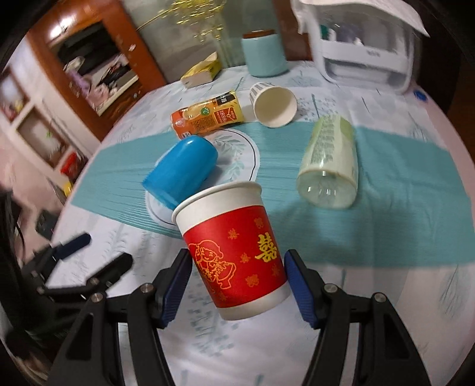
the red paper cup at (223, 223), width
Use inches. approx. 2.0in
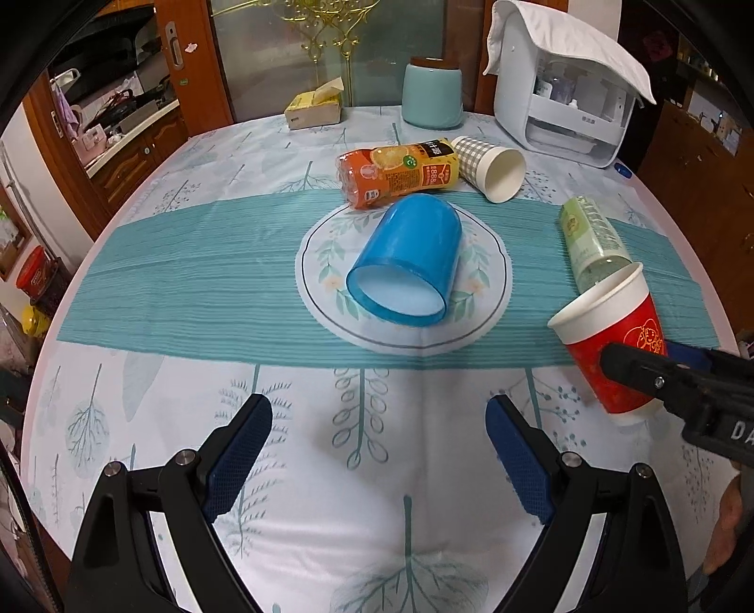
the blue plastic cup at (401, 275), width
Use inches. approx. 2.6in
